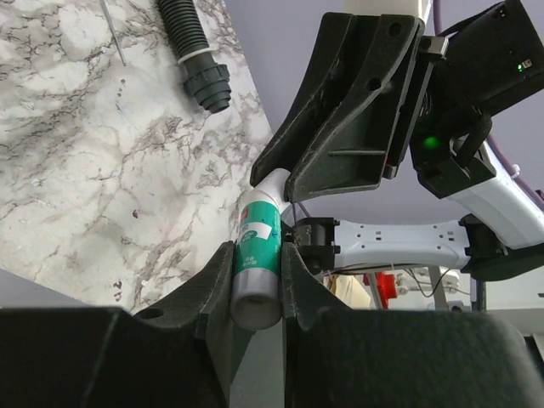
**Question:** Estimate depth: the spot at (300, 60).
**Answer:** 69.7 cm

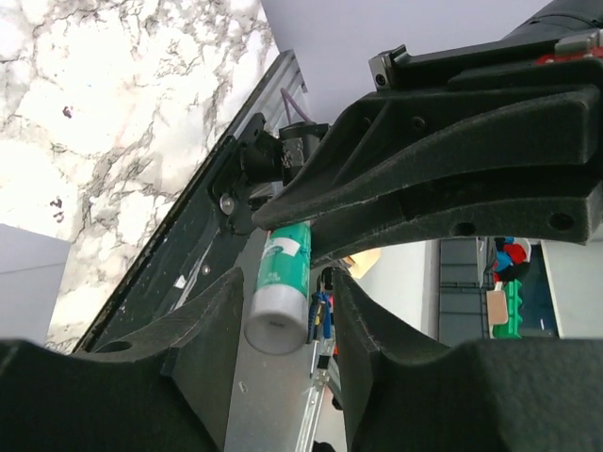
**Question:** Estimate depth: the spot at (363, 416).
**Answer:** 6.4 cm

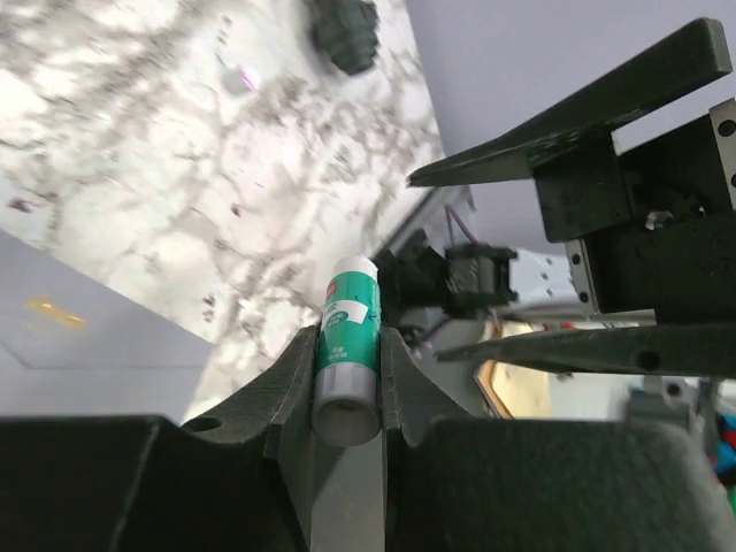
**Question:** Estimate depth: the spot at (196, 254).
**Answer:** 34.0 cm

